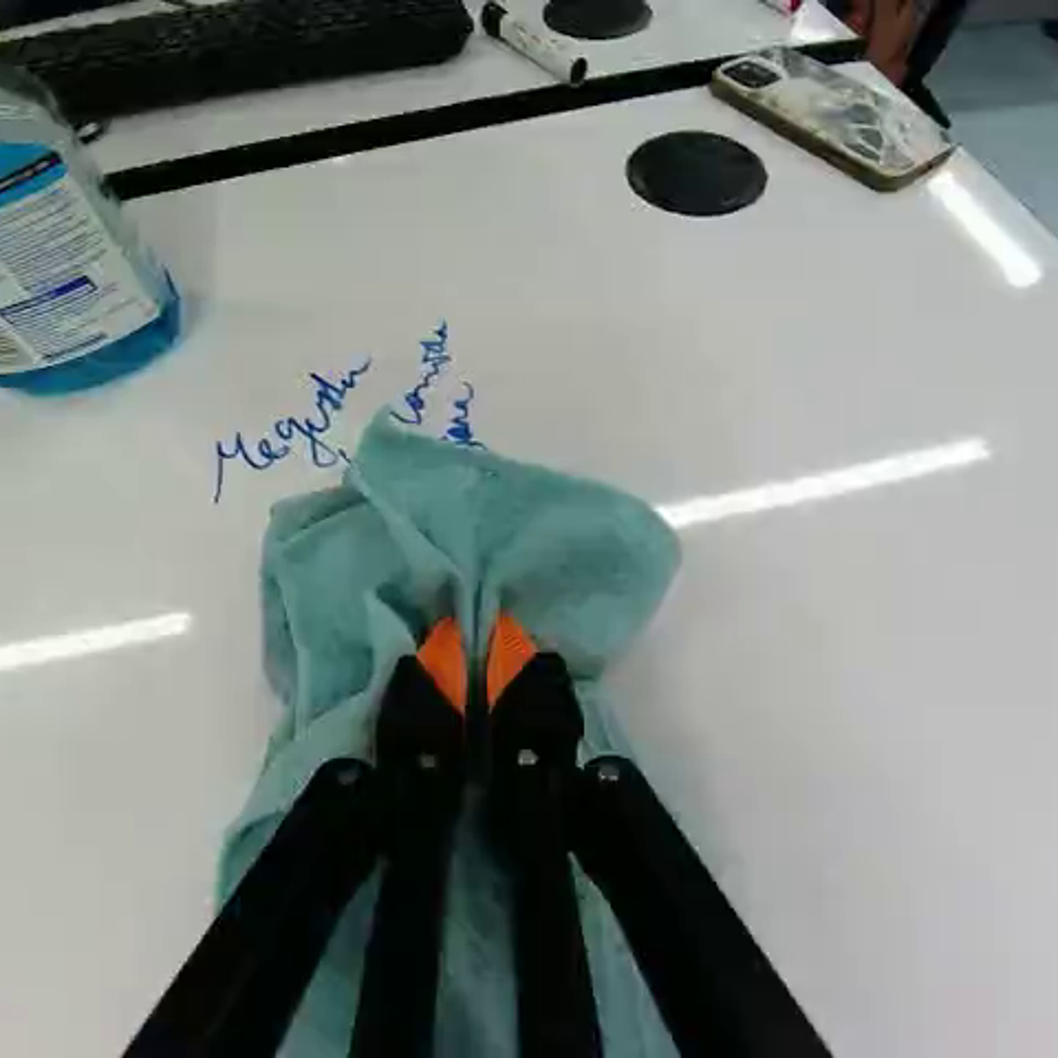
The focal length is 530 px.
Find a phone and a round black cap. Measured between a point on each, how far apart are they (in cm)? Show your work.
Phone: at (834, 113), depth ≈ 35.0 cm
Round black cap: at (697, 175), depth ≈ 34.4 cm
Difference in the image plane ≈ 11.1 cm
Depth difference = 35.0 - 34.4 = 0.6 cm
Straight-line distance = √(difference in the image plane² + depth difference²) = √(11.1² + 0.6²) = 11.1 cm
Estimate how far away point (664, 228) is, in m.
0.33
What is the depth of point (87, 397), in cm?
29.2
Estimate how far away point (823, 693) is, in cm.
21.0
